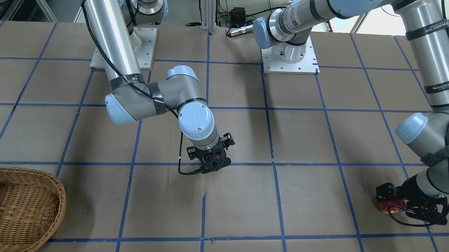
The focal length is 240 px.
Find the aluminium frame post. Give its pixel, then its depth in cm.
(208, 6), 108.7 cm
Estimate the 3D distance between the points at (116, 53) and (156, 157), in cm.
41.7
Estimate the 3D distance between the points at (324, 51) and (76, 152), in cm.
113.2
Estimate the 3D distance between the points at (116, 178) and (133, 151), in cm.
10.7
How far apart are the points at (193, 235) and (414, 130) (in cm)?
65.2
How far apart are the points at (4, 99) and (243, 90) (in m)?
0.937
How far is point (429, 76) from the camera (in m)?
0.614
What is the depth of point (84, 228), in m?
0.734
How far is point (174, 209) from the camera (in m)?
0.771
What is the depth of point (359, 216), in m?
0.791
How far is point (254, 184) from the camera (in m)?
0.827
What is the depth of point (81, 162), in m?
0.833
